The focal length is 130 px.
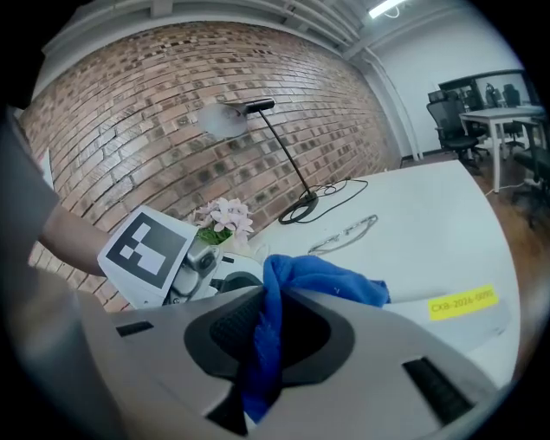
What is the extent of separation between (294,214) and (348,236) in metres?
0.264

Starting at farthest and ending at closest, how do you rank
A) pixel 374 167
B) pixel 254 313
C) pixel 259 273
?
1. pixel 374 167
2. pixel 259 273
3. pixel 254 313

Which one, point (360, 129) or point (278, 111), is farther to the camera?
point (360, 129)

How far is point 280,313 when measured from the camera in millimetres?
93

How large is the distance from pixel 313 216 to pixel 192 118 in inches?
22.95

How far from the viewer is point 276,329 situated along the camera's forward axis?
0.089m

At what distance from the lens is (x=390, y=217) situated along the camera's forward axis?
0.651 feet

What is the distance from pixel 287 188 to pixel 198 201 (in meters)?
0.373

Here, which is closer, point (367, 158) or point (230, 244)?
point (230, 244)

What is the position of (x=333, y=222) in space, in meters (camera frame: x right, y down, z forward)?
(0.143, 0.005, 0.301)

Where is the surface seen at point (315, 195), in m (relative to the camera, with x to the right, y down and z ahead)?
(0.165, -0.100, 0.509)

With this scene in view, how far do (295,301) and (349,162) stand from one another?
1.076 meters

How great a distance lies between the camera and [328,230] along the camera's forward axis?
28.0cm

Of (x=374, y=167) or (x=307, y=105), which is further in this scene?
(x=374, y=167)

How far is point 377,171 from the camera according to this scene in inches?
45.81

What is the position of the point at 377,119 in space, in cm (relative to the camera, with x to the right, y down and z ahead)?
(161.3, -158.9, 141.5)

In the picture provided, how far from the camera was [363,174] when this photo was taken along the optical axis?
973mm

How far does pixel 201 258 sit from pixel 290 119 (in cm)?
77.1

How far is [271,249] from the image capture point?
1.108ft

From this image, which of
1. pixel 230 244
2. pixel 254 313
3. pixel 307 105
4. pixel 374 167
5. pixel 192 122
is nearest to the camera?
pixel 254 313

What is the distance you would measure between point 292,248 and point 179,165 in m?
0.455

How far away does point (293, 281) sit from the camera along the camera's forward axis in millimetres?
104

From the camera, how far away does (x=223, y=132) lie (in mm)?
383
